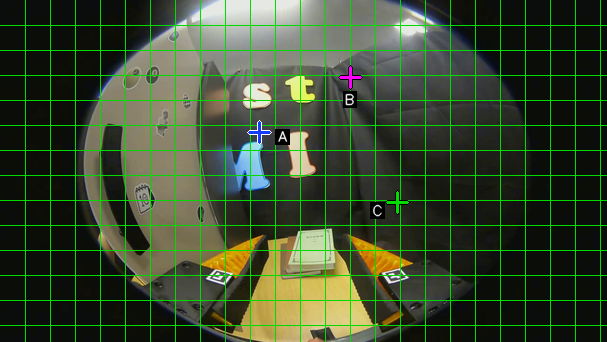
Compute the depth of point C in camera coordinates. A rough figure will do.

Approximately 66 cm

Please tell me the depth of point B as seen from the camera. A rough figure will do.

Approximately 73 cm

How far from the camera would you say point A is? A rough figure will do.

Approximately 81 cm

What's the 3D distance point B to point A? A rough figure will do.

Approximately 70 cm

